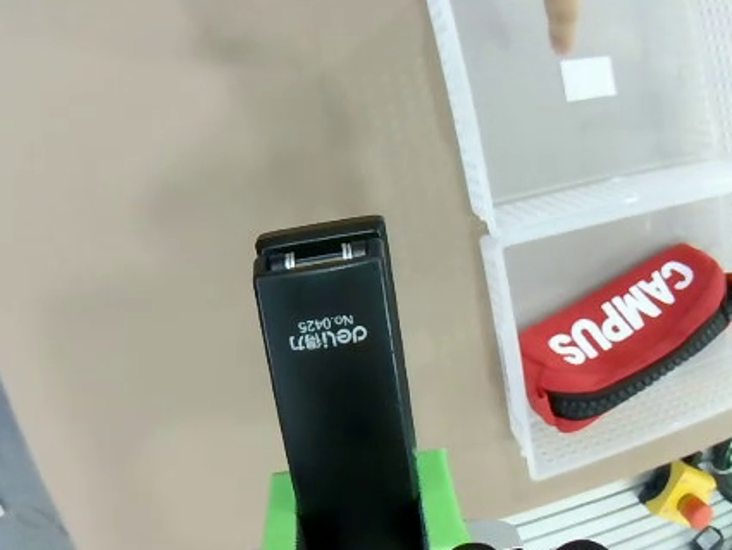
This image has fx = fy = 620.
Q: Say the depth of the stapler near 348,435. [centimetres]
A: 12.4 cm
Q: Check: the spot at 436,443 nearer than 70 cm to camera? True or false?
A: True
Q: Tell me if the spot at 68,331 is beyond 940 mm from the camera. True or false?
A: False
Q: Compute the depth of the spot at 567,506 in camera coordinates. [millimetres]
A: 762 mm
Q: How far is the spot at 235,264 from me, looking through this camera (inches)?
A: 19.7 in
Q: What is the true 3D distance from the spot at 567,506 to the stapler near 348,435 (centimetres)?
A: 74.5 cm
